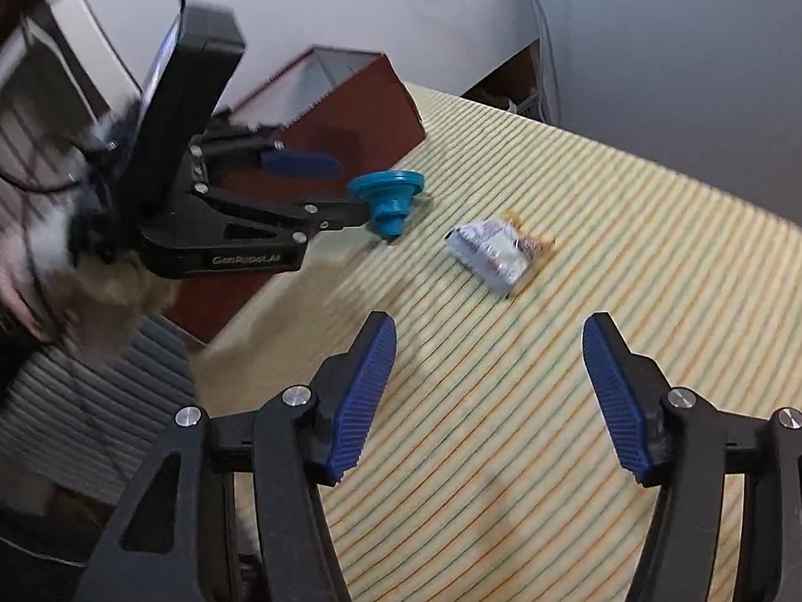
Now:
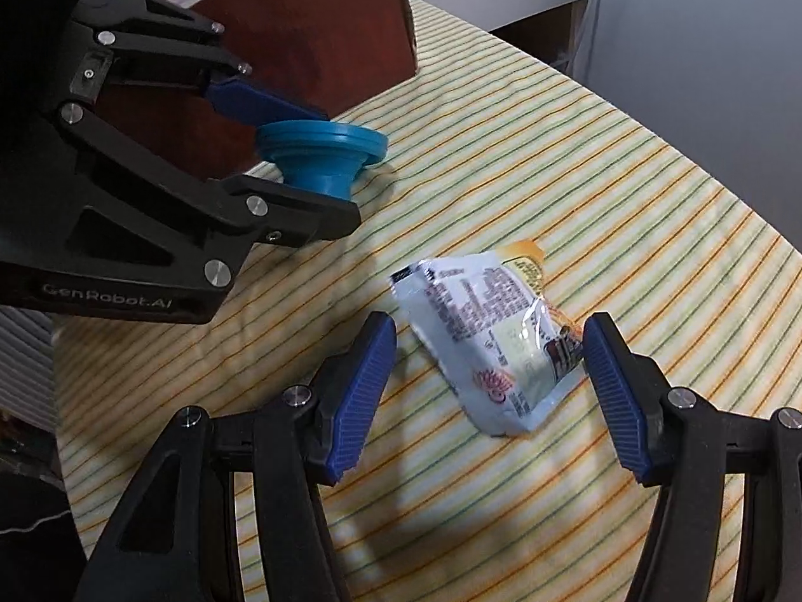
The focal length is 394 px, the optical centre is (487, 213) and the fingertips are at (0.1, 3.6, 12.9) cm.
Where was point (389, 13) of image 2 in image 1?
[399, 106]
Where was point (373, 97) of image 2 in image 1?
[403, 158]
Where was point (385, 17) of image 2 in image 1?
[398, 109]
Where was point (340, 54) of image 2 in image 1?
[377, 137]
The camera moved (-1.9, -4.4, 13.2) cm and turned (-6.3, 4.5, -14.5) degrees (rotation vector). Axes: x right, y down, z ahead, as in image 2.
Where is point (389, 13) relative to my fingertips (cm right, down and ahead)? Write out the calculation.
Match in image 1: (399, 106)
Lens distortion: too large to triangulate
Depth by eye ≈ 18.9 cm
Right of the camera ≈ -5.3 cm
Down from the camera ≈ -10.9 cm
Offset = (right, down, depth) - fingertips = (-5.3, -10.9, 18.9) - (0.1, 3.6, 12.9) = (-5.4, -14.5, 6.0) cm
Is that point where the fingertips would close? no
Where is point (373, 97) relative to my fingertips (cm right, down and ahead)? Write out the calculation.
Match in image 1: (403, 158)
Lens distortion: too large to triangulate
Depth by eye ≈ 21.8 cm
Right of the camera ≈ -6.7 cm
Down from the camera ≈ -6.8 cm
Offset = (right, down, depth) - fingertips = (-6.7, -6.8, 21.8) - (0.1, 3.6, 12.9) = (-6.8, -10.4, 8.9) cm
Is that point where the fingertips would close? no
